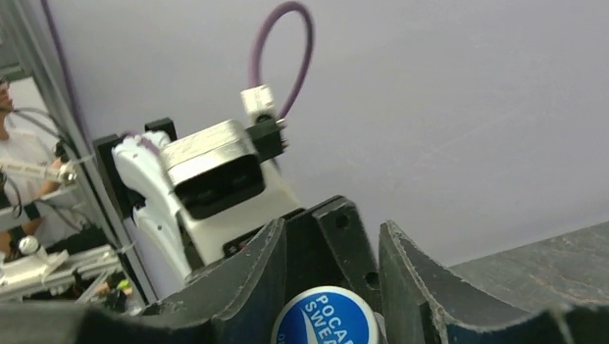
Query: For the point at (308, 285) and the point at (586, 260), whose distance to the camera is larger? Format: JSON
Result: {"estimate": "point at (586, 260)"}
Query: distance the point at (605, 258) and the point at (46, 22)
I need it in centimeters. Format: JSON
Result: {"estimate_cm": 94.8}
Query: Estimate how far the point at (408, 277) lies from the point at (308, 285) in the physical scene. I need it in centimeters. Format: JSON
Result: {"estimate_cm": 13.6}
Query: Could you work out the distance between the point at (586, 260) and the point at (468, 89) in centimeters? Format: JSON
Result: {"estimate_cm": 34.0}
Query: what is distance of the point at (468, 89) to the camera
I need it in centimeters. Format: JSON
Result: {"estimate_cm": 72.6}
